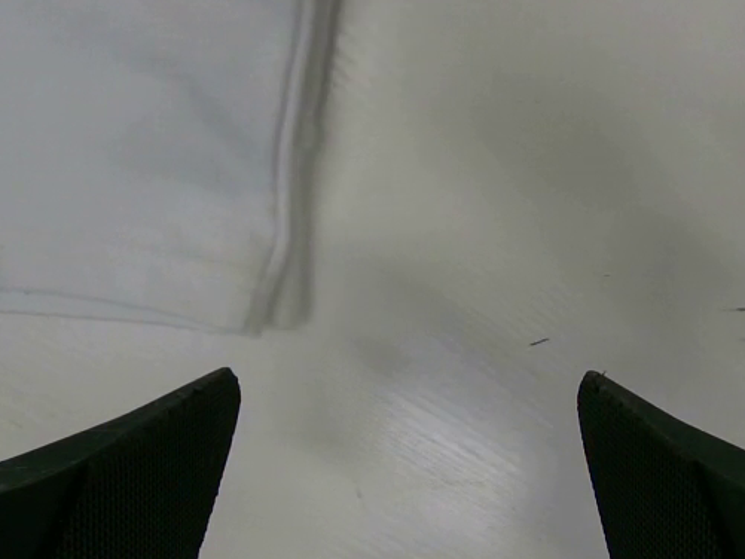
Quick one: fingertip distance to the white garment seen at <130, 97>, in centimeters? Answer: 13.0
